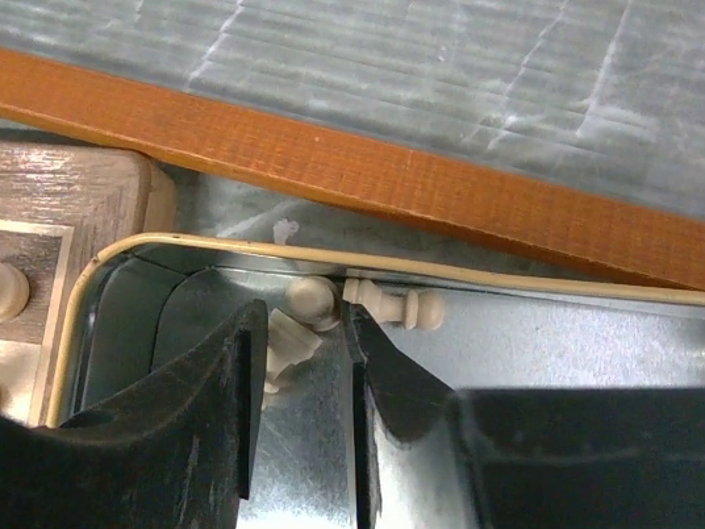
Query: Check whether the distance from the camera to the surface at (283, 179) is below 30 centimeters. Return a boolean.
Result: true
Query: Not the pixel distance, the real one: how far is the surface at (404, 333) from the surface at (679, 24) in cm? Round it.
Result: roughly 13 centimeters
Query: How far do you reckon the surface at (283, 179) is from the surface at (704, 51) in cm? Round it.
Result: roughly 14 centimeters
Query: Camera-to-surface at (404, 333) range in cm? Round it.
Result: roughly 17 centimeters
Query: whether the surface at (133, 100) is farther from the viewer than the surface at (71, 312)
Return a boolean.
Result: true
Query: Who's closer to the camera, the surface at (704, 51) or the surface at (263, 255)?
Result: the surface at (263, 255)
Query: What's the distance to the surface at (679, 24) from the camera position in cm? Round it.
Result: roughly 18 centimeters
